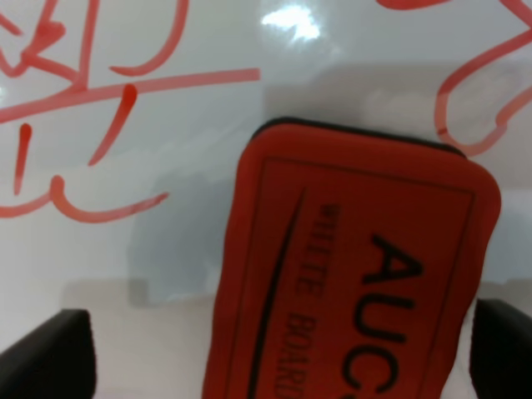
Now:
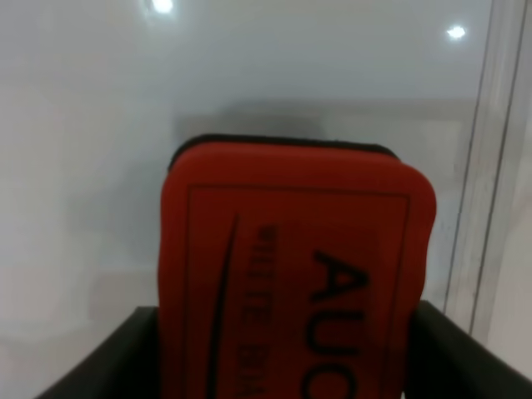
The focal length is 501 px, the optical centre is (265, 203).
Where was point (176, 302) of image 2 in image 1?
moved
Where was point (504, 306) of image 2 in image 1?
out of view
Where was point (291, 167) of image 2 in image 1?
moved
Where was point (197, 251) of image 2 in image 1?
moved
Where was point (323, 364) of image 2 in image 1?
moved
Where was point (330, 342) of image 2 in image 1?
moved
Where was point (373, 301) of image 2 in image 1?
moved
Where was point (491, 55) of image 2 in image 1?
out of view
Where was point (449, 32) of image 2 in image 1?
out of view
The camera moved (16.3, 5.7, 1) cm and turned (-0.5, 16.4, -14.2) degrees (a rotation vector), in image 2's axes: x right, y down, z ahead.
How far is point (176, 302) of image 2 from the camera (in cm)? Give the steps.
Same point in image 1: it moved, so can't triangulate
Depth ≈ 10.7 cm
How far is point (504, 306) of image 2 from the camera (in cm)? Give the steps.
Same point in image 1: out of view, so can't triangulate
Depth ≈ 20.1 cm
